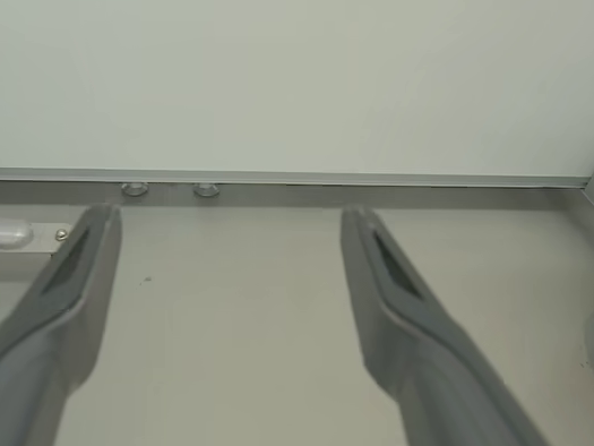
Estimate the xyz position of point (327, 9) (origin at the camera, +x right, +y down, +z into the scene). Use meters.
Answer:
(0.034, -0.233, 0.600)

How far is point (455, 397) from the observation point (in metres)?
0.073

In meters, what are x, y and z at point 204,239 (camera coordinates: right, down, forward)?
(-0.124, 0.021, 0.741)

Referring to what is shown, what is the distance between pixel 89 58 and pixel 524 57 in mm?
509

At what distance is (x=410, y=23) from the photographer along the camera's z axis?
2.064 feet

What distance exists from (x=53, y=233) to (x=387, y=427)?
1.357 feet

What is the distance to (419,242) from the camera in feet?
2.624

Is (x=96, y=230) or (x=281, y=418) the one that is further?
(x=281, y=418)

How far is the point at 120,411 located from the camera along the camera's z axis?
544mm

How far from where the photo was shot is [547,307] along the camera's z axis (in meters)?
0.748

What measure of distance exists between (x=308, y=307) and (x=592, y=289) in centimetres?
38.6

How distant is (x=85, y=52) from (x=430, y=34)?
38.9cm

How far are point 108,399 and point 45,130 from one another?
1.061ft

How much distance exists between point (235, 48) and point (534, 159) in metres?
0.446

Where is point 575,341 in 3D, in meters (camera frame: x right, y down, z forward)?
(0.328, 0.139, 0.713)

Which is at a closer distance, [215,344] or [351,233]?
[351,233]

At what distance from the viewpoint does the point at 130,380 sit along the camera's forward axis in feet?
1.870

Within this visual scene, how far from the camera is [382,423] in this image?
1.925 ft

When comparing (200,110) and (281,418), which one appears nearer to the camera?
(281,418)

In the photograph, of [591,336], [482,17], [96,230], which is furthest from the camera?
[591,336]

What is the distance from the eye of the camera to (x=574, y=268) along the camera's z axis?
809mm

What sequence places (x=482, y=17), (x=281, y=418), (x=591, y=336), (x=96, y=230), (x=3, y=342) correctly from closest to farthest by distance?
(x=3, y=342) → (x=96, y=230) → (x=281, y=418) → (x=482, y=17) → (x=591, y=336)

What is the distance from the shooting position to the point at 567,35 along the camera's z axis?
26.71 inches
